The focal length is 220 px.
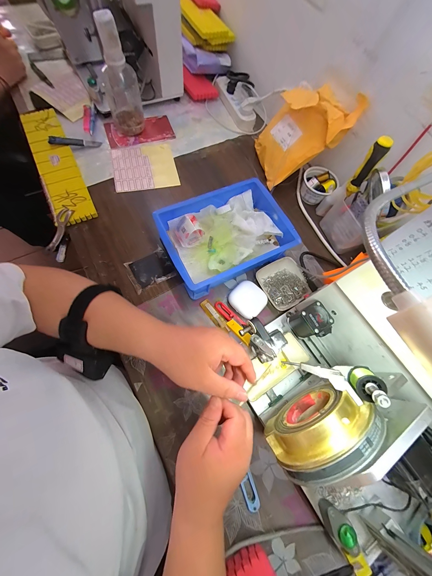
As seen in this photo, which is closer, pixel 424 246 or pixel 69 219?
pixel 424 246

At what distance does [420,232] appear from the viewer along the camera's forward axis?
168 millimetres

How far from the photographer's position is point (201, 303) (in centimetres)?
43.2

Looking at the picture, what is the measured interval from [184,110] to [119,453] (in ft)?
2.670

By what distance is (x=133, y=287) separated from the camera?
0.443 metres

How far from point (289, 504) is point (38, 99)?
42.56 inches

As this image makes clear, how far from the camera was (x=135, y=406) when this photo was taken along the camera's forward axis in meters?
0.364

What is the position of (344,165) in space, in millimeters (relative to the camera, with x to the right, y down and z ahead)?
(300, -287, 518)

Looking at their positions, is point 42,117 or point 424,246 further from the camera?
point 42,117

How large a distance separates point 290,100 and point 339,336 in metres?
0.489

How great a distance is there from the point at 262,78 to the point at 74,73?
61.6cm

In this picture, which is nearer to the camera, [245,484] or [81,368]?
[81,368]

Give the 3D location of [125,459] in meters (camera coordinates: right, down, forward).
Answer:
(-0.123, 0.233, 0.299)

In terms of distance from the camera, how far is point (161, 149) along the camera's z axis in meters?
0.579

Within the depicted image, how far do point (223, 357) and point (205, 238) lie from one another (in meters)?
0.284

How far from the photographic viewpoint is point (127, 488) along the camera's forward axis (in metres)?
0.284

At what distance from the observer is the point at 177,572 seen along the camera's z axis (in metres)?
0.203

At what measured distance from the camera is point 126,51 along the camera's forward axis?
554mm

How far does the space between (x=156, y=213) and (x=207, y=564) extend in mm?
465

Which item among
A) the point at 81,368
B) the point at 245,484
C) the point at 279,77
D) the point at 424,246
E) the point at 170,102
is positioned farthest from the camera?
the point at 279,77

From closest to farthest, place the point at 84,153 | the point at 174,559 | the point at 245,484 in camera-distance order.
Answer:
the point at 174,559 → the point at 245,484 → the point at 84,153

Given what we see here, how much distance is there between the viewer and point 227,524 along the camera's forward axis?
12.86 inches

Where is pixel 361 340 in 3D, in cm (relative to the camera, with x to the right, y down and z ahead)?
(21.3, 7.7, 32.4)
